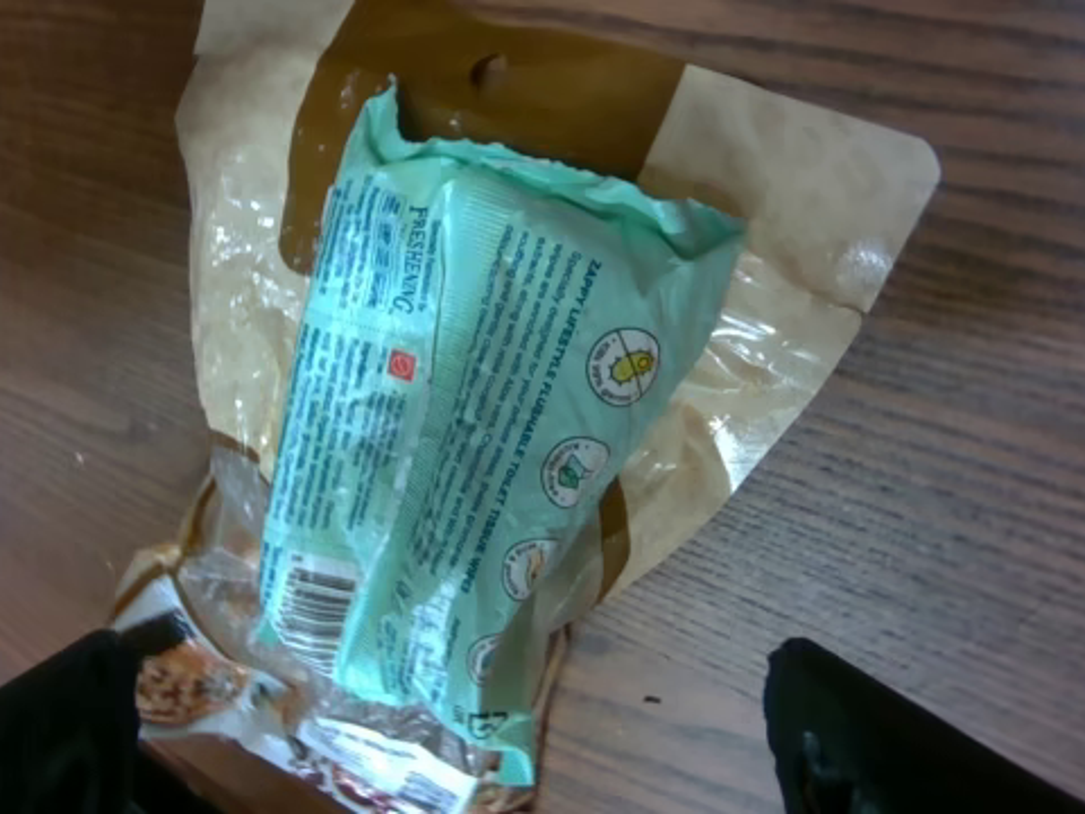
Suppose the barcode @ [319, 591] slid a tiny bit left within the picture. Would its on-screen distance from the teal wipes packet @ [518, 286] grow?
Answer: yes
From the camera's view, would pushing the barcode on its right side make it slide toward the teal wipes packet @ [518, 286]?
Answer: no
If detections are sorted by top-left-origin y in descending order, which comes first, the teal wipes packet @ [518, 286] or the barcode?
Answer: the barcode
